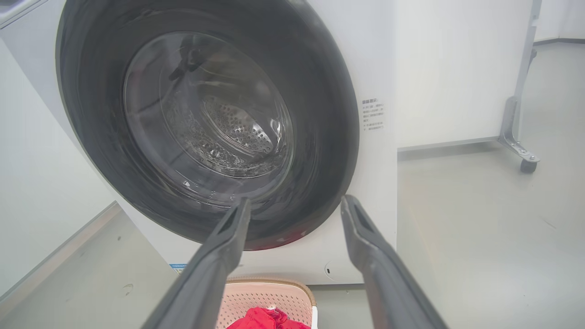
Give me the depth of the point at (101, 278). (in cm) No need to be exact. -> 78cm
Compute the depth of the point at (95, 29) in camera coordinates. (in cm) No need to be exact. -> 27cm
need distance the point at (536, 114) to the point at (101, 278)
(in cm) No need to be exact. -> 177cm
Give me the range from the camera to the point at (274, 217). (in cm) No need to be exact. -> 42cm
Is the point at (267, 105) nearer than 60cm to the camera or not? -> yes
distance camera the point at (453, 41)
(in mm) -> 698mm
